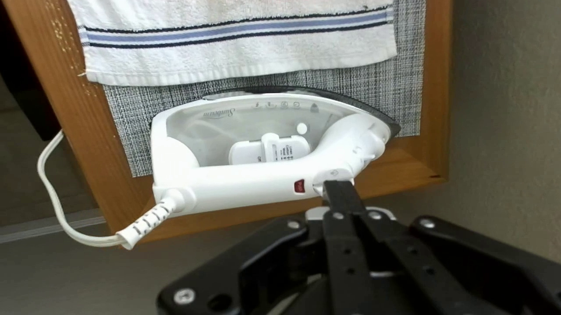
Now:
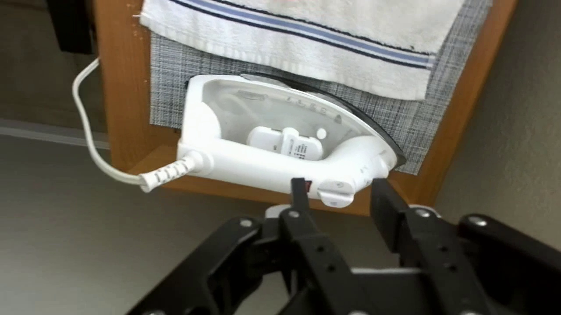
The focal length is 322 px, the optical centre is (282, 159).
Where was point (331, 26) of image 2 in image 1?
[276, 15]
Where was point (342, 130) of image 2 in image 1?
[322, 118]
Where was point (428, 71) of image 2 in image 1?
[391, 25]
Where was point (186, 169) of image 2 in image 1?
[167, 212]
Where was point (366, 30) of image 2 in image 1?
[312, 7]
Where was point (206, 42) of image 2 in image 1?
[159, 76]
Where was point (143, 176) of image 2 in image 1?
[119, 233]
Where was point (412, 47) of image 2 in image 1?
[365, 7]
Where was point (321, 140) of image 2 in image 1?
[304, 134]
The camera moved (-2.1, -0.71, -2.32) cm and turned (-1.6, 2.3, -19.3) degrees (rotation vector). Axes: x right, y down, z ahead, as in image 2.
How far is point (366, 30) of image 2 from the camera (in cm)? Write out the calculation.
Same point in image 1: (312, 7)
Lens distortion: small
With the camera's turn undone = (312, 7) rotated by (1.6, -2.3, 19.3) degrees = (350, 14)
Shift in x = 350 − 366 = -16 px
Pixels from centre = 350 − 282 = 68 px
Depth = (focal length × move right − pixels from centre × move ahead) ÷ shift = (322 × (-2.1) − 68 × (-2.32)) ÷ (-16) = (-676.2 − (-157.76)) ÷ (-16) = -518.44 ÷ (-16) = 32.4 cm
